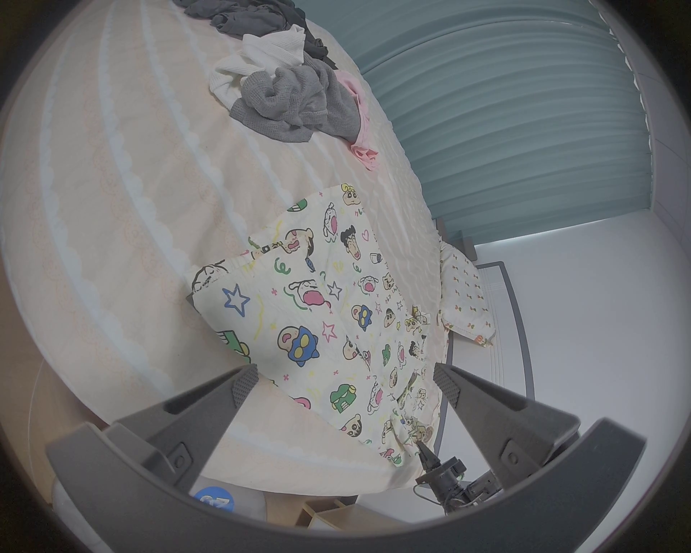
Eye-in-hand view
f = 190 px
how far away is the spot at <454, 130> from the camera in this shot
980 millimeters
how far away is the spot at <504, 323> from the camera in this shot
872 millimeters
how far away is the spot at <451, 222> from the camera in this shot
1527 millimeters
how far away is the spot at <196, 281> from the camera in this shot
121 millimeters
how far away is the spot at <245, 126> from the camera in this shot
191 millimeters
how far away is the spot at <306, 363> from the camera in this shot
202 millimeters
